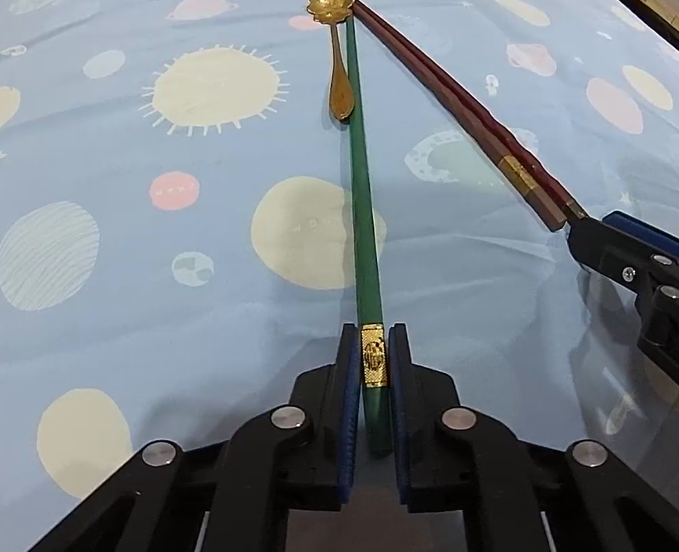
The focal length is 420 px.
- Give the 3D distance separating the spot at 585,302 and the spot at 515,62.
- ~16 cm
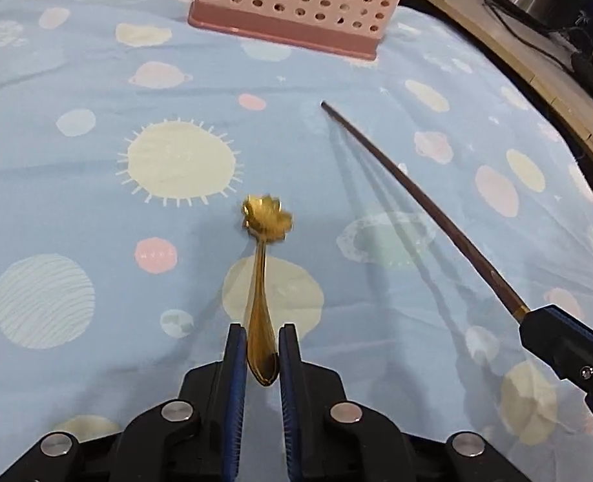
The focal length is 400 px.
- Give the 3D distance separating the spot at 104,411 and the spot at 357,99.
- ~28 cm
